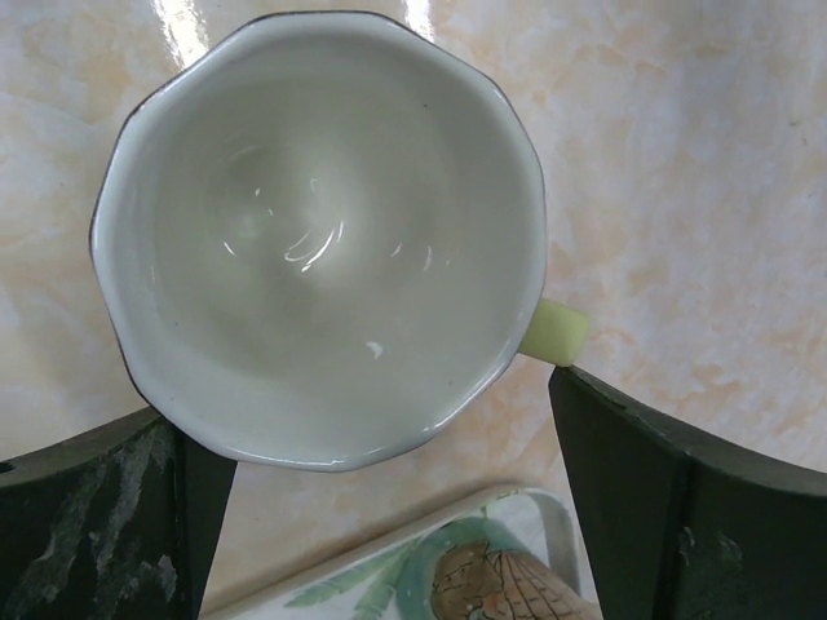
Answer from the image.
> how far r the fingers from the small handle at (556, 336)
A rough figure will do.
I'd put it at 2 inches.
